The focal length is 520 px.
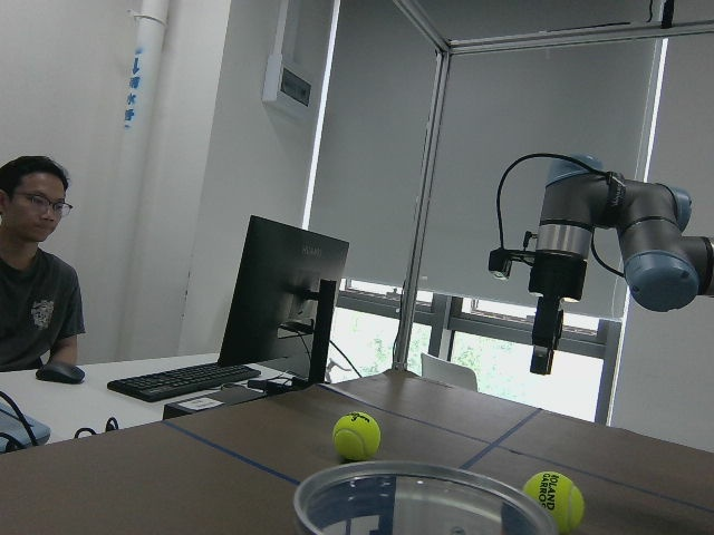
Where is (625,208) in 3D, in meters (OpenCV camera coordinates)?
(0.377, -0.085, 0.727)

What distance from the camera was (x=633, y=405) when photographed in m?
2.24

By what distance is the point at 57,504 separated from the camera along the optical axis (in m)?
0.51

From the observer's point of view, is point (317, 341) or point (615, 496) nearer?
point (615, 496)

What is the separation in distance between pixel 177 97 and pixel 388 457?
2.20 m

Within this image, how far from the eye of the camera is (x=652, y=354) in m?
2.22

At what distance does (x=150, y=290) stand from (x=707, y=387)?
2.47 meters

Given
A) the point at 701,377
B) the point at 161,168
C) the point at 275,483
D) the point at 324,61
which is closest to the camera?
the point at 275,483

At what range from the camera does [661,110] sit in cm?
226.6

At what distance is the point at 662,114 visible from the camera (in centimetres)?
226.3

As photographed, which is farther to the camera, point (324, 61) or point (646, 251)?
point (324, 61)

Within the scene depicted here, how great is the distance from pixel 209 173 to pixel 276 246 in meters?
1.40

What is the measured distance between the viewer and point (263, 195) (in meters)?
2.73

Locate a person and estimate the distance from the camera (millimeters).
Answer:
(34,278), 1578 millimeters

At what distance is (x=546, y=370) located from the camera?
27.78 inches

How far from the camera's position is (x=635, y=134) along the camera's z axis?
2.33 m

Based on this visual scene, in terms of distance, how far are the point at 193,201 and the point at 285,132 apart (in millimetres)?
729

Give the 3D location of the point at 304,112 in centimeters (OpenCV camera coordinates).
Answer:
(-29.6, -88.1, 289.2)
